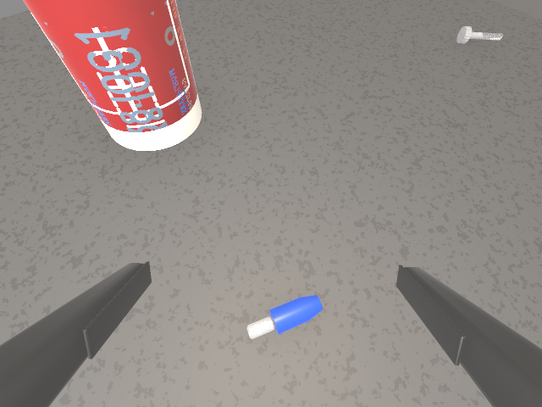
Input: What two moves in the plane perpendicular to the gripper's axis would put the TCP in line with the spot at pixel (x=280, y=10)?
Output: right: 0.005m, up: 0.151m
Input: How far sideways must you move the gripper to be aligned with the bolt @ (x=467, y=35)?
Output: right: 0.154m
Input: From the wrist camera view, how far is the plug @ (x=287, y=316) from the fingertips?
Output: 0.023m
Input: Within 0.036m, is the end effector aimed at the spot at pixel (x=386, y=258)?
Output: no
